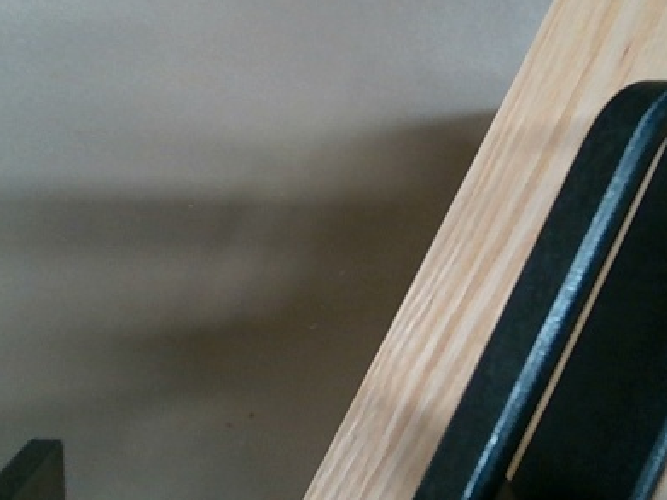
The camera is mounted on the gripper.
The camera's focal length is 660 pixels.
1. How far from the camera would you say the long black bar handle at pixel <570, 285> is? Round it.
About 12 centimeters
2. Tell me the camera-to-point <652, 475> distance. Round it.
About 14 centimeters
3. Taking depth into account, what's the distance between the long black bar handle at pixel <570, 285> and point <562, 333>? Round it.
About 1 centimeter
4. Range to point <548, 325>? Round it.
About 12 centimeters
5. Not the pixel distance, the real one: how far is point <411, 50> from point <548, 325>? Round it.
About 28 centimeters
